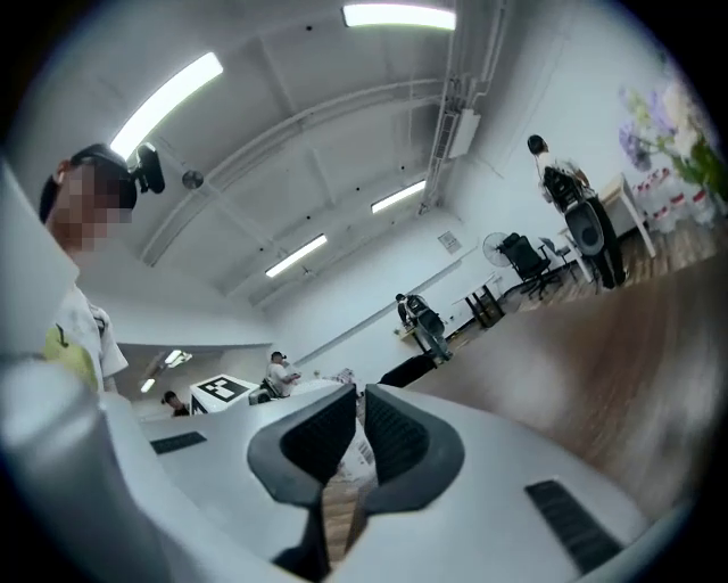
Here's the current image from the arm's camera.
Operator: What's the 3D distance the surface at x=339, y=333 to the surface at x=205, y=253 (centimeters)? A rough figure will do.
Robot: Roughly 295 centimeters
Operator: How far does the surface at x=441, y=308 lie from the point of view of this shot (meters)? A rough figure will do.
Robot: Roughly 3.61 meters
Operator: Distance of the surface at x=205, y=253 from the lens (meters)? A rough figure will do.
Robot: Roughly 2.09 meters
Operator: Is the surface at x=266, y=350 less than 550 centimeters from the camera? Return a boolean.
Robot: True
